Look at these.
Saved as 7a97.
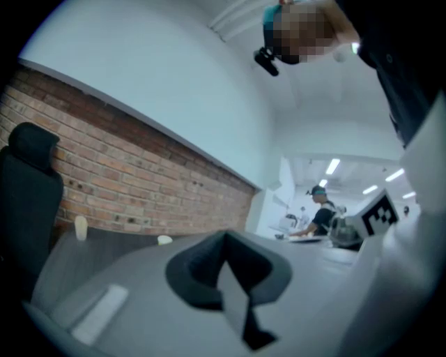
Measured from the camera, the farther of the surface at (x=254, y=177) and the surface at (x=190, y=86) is the surface at (x=254, y=177).
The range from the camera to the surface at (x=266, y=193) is 4.9 feet.
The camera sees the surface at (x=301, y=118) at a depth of 4.9 feet.
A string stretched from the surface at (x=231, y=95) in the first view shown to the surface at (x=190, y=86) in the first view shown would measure 1.5 feet.
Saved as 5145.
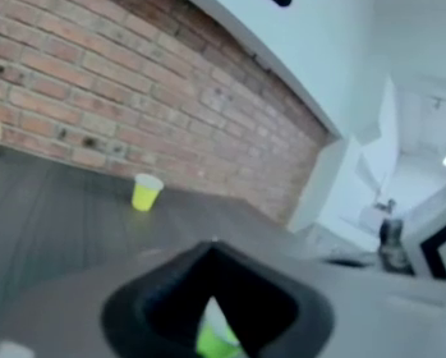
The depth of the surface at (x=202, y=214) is 2.1 feet.
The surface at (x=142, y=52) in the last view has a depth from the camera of 1.6 feet.
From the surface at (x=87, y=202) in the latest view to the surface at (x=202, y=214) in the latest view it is 1.1 feet.
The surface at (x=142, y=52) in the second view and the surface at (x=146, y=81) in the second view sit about 0.3 feet from each other.
